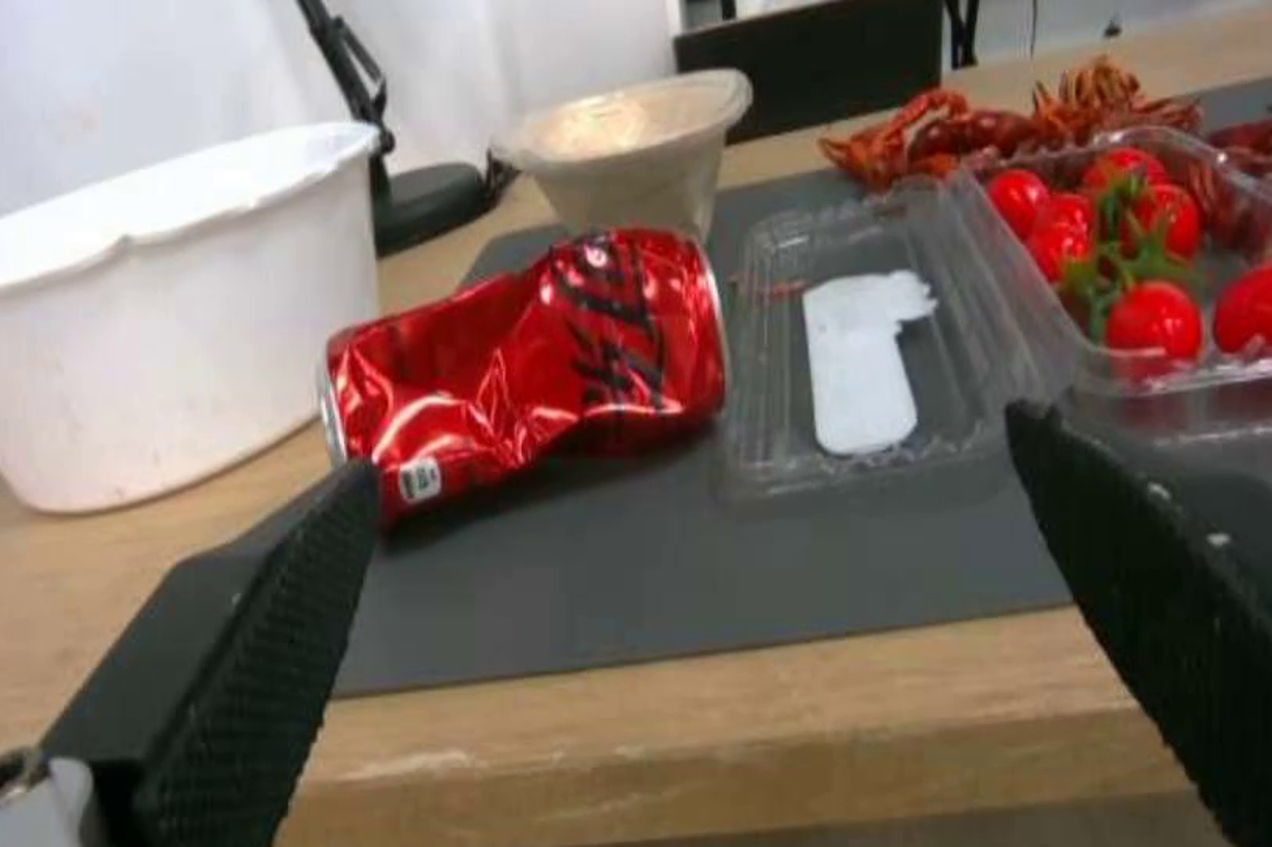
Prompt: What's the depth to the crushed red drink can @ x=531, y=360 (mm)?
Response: 266 mm.

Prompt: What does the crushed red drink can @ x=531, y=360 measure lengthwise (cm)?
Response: 13.3 cm.

